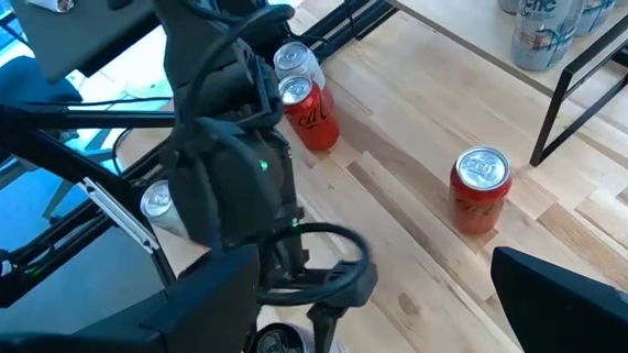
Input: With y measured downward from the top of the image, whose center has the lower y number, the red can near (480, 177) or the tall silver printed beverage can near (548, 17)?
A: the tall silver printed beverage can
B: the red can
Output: A: the tall silver printed beverage can
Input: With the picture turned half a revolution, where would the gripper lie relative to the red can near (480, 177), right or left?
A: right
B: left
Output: A: right
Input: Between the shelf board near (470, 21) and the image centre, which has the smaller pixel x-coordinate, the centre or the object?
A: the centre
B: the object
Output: A: the centre
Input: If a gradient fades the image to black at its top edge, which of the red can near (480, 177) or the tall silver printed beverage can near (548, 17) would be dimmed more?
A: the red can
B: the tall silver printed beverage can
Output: B: the tall silver printed beverage can
